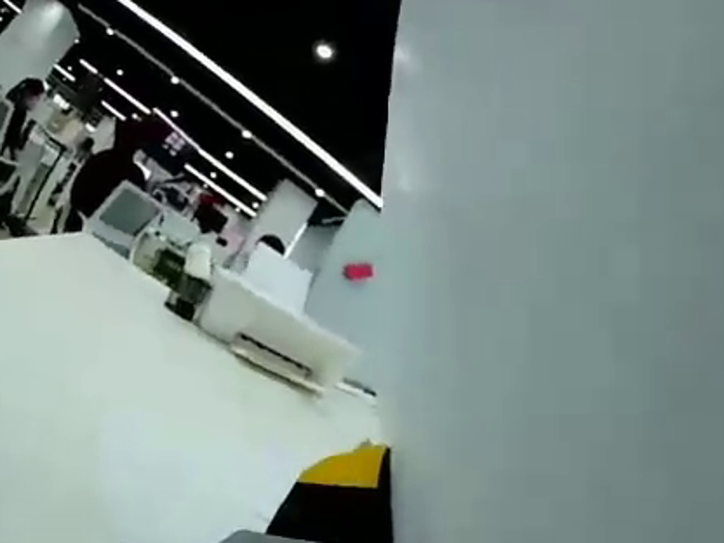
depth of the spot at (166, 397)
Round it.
Approx. 36 cm.

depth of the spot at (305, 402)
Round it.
Approx. 73 cm.

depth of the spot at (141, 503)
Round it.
Approx. 17 cm.

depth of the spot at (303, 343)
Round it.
Approx. 91 cm.

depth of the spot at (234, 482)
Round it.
Approx. 28 cm.

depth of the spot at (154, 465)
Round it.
Approx. 23 cm.

